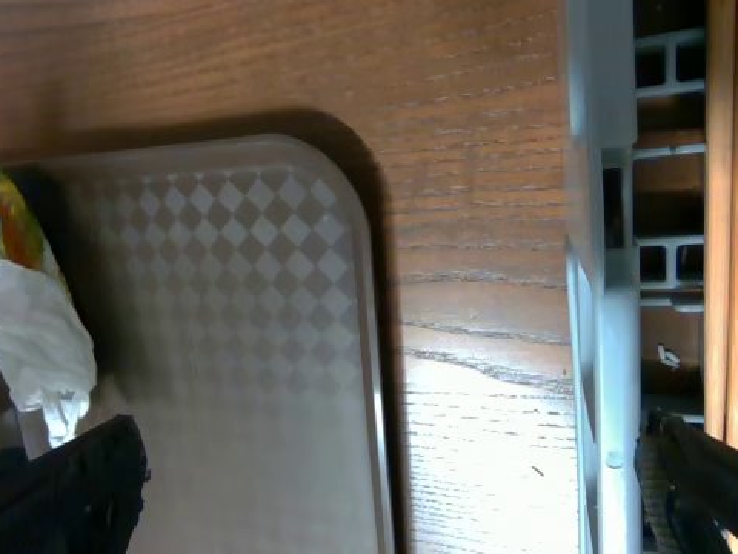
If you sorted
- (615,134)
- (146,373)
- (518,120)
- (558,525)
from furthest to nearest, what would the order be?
(146,373) > (558,525) > (518,120) > (615,134)

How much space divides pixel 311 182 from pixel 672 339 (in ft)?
0.54

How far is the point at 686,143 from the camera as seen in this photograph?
166mm

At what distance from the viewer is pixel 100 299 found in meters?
0.30

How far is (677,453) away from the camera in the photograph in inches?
3.10

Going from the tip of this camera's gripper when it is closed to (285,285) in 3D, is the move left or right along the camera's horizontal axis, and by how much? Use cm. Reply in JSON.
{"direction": "left", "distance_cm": 4.3}

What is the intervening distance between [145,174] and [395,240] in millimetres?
143

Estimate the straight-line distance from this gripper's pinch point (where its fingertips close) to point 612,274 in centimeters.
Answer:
6.1

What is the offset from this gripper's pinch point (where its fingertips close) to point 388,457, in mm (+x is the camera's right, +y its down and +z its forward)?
(8, 57, 158)

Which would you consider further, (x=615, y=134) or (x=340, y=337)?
(x=340, y=337)

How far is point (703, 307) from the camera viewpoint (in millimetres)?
163

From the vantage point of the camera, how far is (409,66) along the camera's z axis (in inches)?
8.14

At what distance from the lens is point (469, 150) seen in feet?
0.67

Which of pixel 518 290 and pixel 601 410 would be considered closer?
pixel 601 410

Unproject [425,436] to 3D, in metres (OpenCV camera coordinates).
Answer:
(0.028, 0.078, 0.244)

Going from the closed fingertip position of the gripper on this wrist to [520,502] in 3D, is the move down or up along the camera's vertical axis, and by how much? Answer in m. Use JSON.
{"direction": "down", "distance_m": 0.072}

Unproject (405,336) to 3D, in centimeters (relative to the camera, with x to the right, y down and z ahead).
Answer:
(1.7, 2.8, 23.6)

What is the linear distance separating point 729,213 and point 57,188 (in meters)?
0.33

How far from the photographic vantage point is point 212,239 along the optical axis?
0.855ft

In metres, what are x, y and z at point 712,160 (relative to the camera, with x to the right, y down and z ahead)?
(0.106, -0.036, 0.151)

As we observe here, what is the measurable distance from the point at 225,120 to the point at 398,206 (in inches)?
3.85

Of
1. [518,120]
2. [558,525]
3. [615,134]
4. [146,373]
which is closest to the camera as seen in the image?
[615,134]

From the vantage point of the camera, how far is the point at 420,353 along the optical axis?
9.24 inches

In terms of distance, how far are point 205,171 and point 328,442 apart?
0.501 feet

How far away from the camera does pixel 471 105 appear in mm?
201

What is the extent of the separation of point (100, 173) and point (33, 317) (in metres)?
0.09
